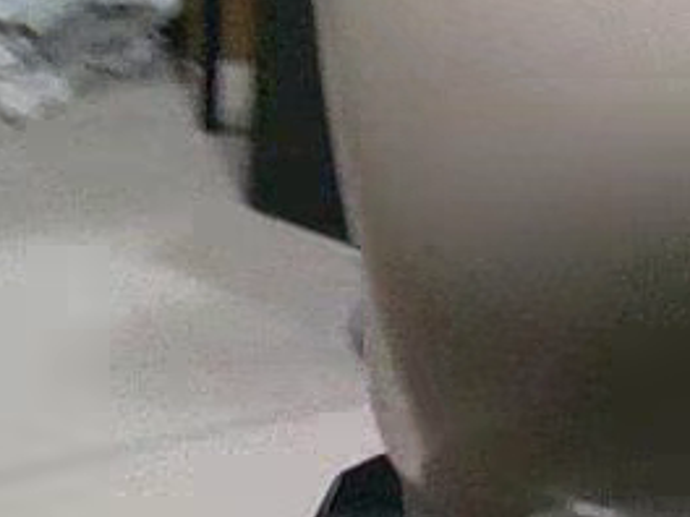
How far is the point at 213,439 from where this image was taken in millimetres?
918

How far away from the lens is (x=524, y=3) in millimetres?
54

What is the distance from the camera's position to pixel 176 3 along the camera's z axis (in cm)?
132.0

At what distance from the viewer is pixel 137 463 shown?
893 millimetres

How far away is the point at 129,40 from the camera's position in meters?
1.327

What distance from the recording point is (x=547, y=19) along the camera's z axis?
0.177 ft

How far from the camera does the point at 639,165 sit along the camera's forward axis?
53 millimetres

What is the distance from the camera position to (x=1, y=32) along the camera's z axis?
1314 millimetres
